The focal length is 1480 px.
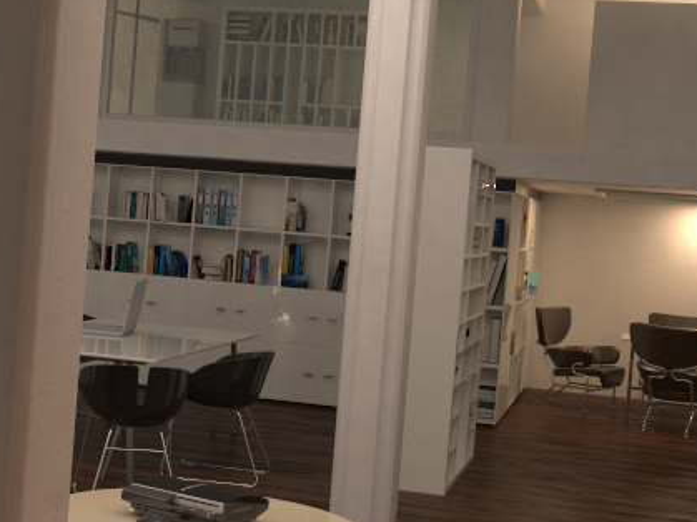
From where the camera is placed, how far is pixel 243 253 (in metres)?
16.3

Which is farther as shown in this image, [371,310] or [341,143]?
[341,143]

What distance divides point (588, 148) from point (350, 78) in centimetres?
298

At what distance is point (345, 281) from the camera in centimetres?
1611

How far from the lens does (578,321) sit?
65.5 ft

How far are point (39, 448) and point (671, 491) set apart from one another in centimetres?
973

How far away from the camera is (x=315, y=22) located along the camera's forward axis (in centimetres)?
1673

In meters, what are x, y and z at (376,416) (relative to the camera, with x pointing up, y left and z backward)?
(-1.04, -0.18, -9.96)

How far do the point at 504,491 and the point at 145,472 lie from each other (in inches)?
115

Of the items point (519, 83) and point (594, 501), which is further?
point (519, 83)

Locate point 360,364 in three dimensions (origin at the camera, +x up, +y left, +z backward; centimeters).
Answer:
(-70, -7, -998)

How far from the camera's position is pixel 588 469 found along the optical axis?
44.5 ft

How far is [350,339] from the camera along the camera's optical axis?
10.0m

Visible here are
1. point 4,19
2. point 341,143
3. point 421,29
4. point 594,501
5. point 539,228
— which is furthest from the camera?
point 539,228

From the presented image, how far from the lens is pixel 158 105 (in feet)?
56.1

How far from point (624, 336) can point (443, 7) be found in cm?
448

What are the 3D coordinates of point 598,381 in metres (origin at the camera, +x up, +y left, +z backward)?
(-1.59, -3.28, -19.93)

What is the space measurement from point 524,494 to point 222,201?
5743 mm

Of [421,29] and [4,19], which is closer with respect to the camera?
[4,19]

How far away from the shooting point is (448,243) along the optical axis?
1158 centimetres

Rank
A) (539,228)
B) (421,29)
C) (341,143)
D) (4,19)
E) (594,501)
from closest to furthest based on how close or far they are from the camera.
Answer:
(4,19) < (421,29) < (594,501) < (341,143) < (539,228)

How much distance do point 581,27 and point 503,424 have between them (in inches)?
249

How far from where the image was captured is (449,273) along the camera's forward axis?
1158 centimetres
